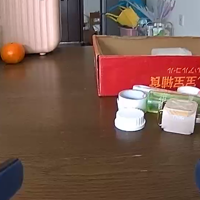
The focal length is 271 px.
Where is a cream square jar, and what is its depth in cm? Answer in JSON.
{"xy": [179, 119], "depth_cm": 32.4}
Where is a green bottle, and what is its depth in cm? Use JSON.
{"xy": [155, 101], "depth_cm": 37.7}
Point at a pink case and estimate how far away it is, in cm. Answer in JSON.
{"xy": [10, 11], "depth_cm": 67.1}
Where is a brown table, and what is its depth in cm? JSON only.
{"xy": [46, 127], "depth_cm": 34.8}
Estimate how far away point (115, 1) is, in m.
3.083
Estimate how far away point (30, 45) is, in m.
0.716
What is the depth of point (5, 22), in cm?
67.9
